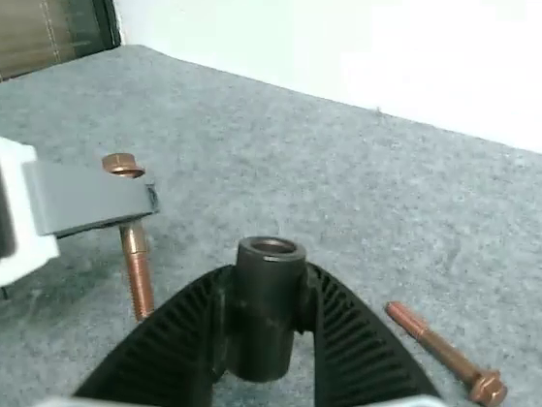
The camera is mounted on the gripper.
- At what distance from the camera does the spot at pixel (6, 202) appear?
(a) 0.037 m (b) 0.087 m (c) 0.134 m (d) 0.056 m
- c
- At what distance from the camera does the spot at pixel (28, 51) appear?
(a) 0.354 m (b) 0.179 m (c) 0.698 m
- c
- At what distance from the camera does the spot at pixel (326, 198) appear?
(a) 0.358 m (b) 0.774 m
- a
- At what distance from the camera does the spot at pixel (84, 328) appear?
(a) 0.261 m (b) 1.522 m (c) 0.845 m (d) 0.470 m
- a
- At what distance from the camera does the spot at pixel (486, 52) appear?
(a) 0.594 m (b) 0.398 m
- b
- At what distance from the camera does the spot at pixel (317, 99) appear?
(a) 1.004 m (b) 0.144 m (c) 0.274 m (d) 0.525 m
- d
